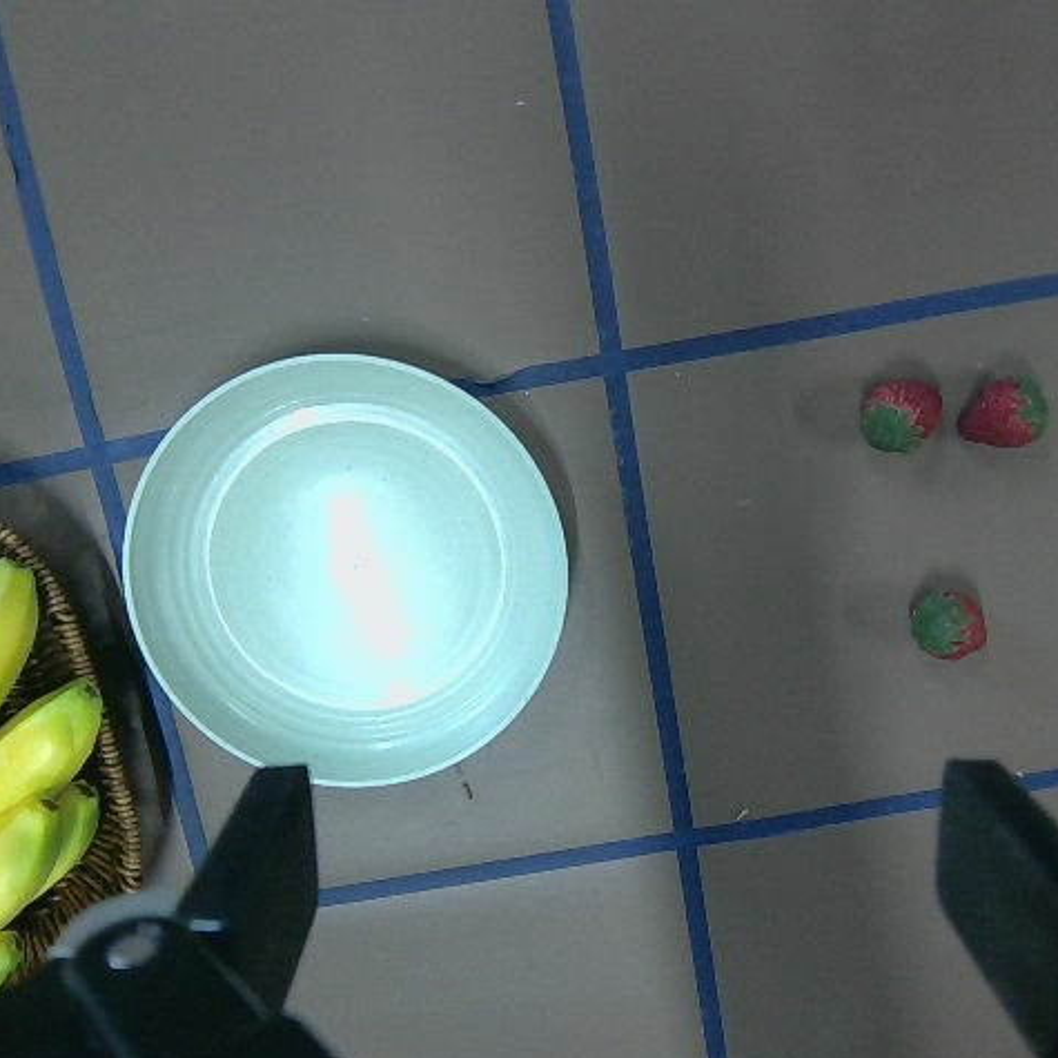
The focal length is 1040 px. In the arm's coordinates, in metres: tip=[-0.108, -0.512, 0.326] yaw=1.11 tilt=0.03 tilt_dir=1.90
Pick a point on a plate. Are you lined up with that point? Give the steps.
Plate: pixel (348, 569)
Spot straight below the gripper: (575, 486)
Error right in the picture ≈ -0.105 m
Error up in the picture ≈ -0.034 m
Picture right, in the arm's axes = (cos(yaw), sin(yaw)) = (cos(1.11), sin(1.11)) = (0.445, 0.896)
Picture up, in the arm's axes = (-sin(yaw), cos(yaw)) = (-0.896, 0.445)
Move = error right × picture right + error up × picture up = -0.105 × (0.445, 0.896) + (-0.034) × (-0.896, 0.445) = (-0.016, -0.109) m
Goal = tip + move = (-0.108, -0.512) + (-0.016, -0.109) = (-0.124, -0.621) m
Distance to move = √((-0.016)² + (-0.109)²) = 0.110 m
Lined up (within 0.02 m)? 0.110 ≥ 0.02, so no
